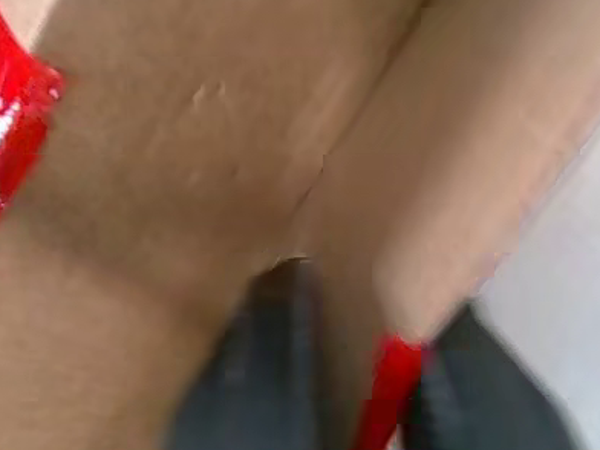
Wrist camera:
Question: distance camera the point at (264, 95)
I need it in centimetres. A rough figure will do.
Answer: roughly 9 centimetres

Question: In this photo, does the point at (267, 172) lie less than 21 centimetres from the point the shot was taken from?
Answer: yes

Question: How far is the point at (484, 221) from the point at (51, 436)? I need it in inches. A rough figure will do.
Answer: roughly 3 inches

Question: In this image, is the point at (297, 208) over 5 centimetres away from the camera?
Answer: yes

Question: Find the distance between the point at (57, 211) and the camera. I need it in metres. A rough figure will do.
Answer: roughly 0.08 metres

